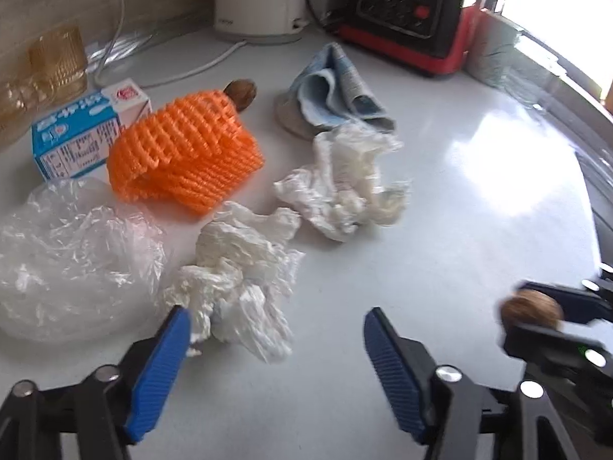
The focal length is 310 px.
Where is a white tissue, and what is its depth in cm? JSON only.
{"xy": [338, 193], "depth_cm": 19.8}
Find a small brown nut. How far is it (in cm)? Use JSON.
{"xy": [527, 306], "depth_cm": 10.2}
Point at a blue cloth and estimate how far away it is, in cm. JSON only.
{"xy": [330, 96], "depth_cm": 25.3}
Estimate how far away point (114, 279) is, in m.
0.143
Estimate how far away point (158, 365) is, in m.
0.084
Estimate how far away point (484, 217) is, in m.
0.219
